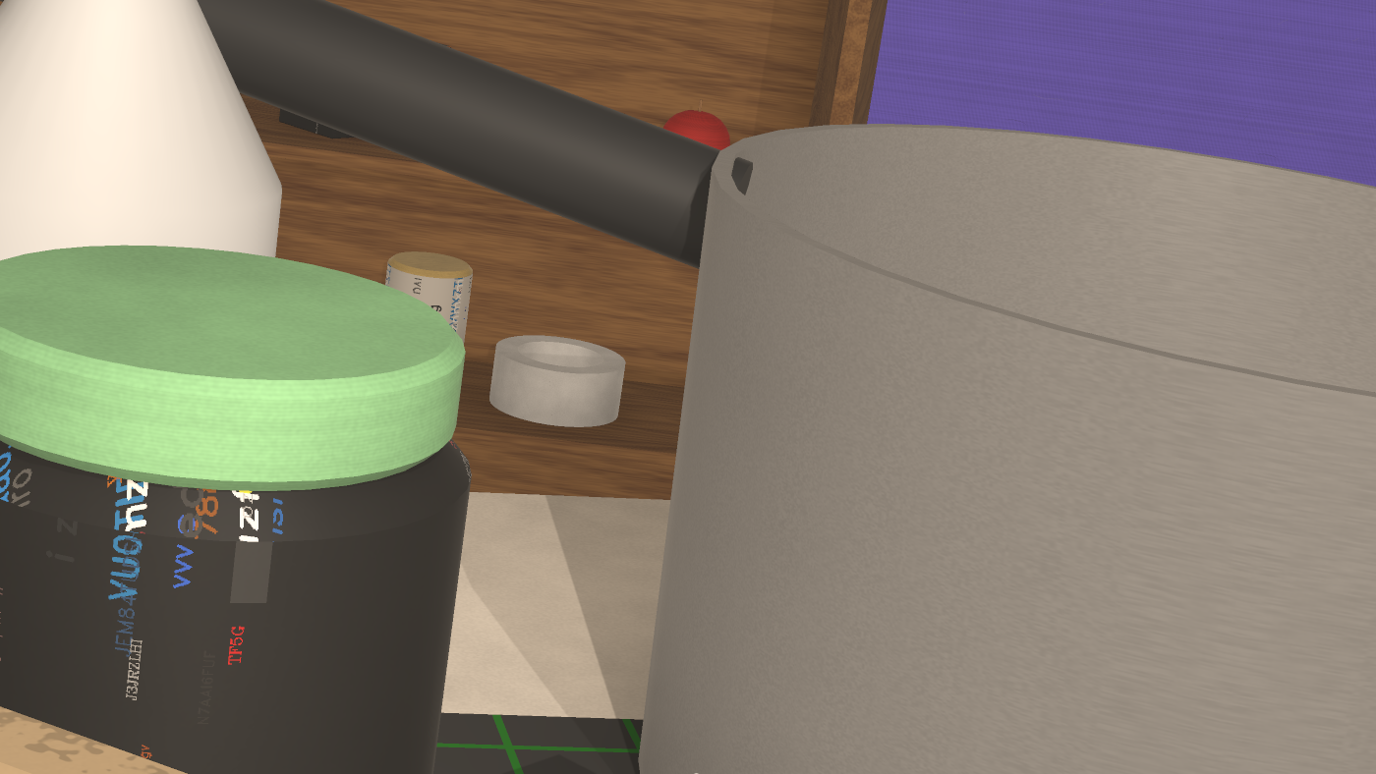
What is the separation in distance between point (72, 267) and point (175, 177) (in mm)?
33

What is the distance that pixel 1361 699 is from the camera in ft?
1.16

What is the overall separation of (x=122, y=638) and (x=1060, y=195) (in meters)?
0.28

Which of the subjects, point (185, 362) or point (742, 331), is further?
point (742, 331)

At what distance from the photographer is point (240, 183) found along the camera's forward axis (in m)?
0.39

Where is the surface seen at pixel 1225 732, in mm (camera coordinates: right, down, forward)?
(78, 50, 358)

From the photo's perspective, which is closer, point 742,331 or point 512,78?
point 742,331

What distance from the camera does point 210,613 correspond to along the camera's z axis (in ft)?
1.02

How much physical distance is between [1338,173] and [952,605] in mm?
2526

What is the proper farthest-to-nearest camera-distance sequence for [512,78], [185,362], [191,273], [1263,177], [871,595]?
[1263,177]
[512,78]
[871,595]
[191,273]
[185,362]

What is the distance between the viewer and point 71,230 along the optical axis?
0.37 meters

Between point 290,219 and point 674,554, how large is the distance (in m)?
1.82

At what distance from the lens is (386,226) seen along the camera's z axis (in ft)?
7.26

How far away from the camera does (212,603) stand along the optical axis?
0.31 meters

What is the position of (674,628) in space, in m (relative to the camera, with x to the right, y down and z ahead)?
(-0.002, 0.043, 0.434)

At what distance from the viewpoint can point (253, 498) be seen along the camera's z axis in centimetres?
31.4

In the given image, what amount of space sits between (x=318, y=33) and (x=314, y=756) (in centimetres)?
17.0

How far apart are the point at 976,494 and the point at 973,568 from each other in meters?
0.01

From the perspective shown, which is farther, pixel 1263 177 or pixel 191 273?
pixel 1263 177

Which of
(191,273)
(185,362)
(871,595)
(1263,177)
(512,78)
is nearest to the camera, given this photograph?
(185,362)

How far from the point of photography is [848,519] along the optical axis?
0.38 metres

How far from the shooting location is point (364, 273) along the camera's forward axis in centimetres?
222.6

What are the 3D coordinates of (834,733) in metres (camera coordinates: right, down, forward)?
(0.023, 0.055, 0.389)
